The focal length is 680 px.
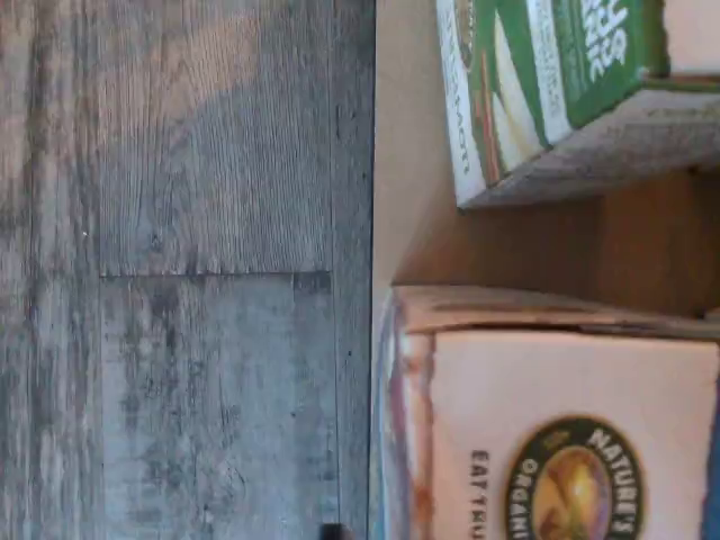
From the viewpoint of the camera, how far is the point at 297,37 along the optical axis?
38.6cm

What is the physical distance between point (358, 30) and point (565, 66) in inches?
10.96

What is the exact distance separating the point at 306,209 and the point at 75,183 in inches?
5.23

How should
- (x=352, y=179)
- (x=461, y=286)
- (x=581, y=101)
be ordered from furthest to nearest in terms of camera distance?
(x=352, y=179) > (x=461, y=286) > (x=581, y=101)

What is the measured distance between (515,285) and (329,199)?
130 millimetres

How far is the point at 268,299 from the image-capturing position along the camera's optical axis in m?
0.39

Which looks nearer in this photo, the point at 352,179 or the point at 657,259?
the point at 657,259

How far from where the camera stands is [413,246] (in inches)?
11.97

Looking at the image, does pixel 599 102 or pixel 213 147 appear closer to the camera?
pixel 599 102

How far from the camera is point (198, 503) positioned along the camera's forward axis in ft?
1.27

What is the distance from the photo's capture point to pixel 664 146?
15.0 cm

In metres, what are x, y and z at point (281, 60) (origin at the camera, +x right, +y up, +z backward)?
(-0.050, 0.126, -0.386)

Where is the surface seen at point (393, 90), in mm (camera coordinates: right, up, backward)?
(11, 86, -304)

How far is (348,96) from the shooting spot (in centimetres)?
38.5

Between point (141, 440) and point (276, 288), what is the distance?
0.380 ft

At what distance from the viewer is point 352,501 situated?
38.6 centimetres

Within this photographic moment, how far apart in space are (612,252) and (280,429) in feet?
0.67

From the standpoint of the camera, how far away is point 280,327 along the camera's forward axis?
38.6 centimetres

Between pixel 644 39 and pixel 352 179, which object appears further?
pixel 352 179

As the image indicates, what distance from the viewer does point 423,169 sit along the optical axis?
30.4 cm

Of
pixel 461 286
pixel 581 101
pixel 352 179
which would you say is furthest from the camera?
pixel 352 179

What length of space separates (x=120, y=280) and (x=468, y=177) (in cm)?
22.7

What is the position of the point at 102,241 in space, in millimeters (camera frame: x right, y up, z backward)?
(-152, 23, -389)
